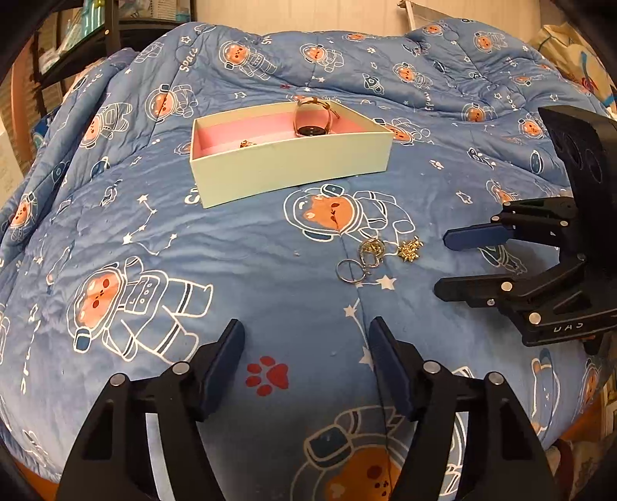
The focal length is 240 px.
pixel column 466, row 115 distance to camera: 416 mm.
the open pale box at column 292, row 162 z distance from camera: 196 mm.
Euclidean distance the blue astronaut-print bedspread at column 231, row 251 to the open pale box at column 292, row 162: 97 mm.
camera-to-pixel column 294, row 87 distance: 439 mm.
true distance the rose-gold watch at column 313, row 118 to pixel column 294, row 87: 237 mm.
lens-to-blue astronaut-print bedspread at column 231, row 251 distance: 157 mm.
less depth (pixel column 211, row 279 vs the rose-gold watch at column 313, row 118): Pixel column 211, row 279.
